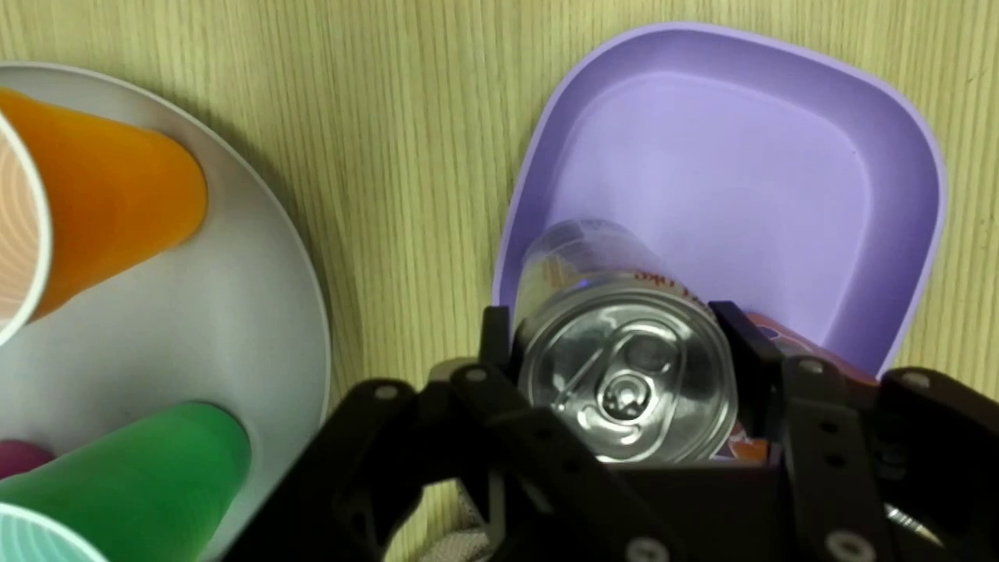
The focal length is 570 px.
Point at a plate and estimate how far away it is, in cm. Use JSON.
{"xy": [199, 329], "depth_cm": 28.5}
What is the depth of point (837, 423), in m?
0.10
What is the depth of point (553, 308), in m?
0.14
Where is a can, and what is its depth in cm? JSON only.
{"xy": [619, 340], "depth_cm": 14.0}
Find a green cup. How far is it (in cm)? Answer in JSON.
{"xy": [133, 494], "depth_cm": 20.4}
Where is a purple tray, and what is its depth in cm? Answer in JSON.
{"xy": [719, 139], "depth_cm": 27.4}
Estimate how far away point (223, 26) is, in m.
0.27
